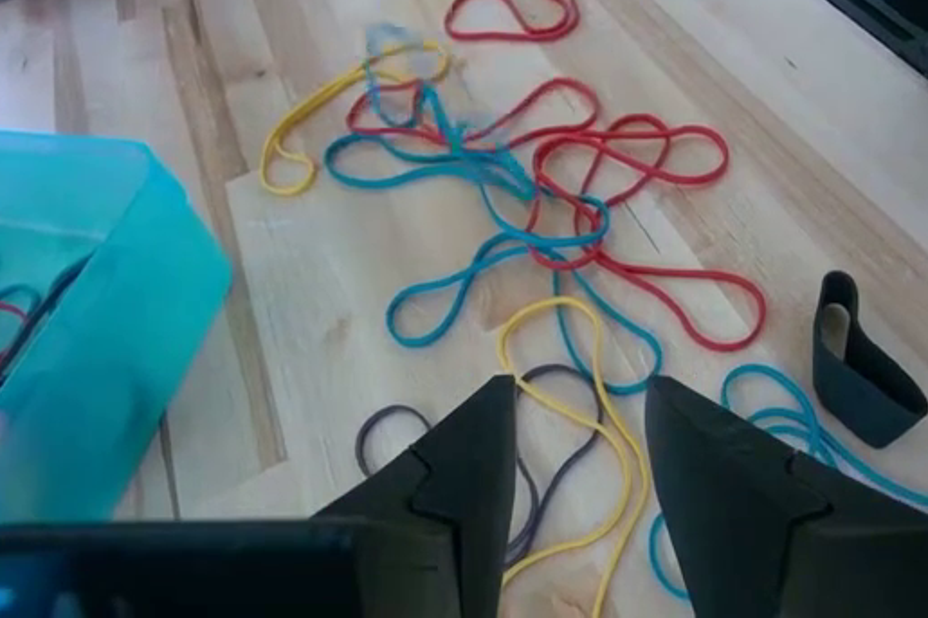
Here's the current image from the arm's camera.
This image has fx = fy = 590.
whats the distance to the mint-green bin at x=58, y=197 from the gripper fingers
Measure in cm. 27.8
